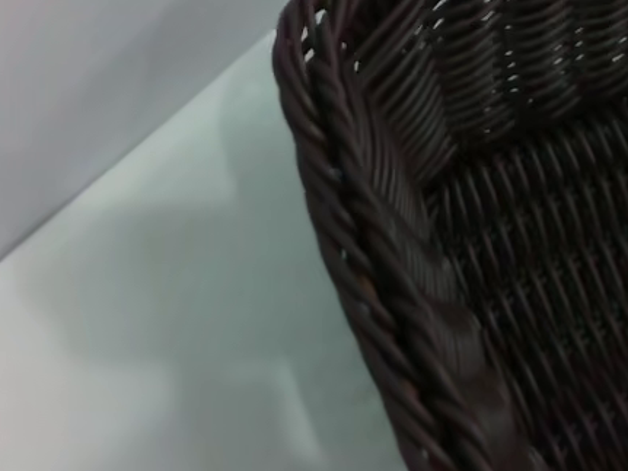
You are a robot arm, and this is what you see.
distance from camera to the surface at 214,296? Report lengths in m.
0.310 meters
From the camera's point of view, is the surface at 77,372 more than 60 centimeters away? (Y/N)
N
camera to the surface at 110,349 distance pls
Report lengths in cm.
30.8 centimeters
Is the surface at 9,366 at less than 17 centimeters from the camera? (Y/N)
N
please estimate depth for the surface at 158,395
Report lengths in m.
0.305 meters
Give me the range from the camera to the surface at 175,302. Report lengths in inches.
12.2 inches
